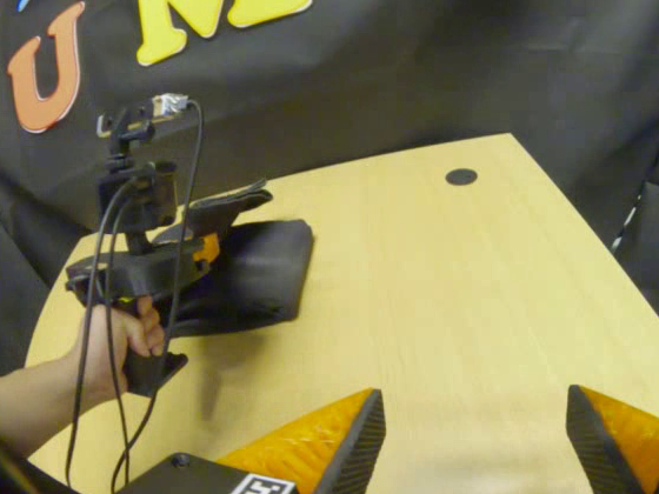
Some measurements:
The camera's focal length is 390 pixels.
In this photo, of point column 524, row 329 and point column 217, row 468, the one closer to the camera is point column 217, row 468.
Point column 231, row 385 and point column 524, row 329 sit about 35.2 cm from each other.
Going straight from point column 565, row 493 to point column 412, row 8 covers 75.4 cm.
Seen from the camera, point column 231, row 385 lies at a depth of 43.2 cm.
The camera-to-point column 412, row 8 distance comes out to 51.2 cm.
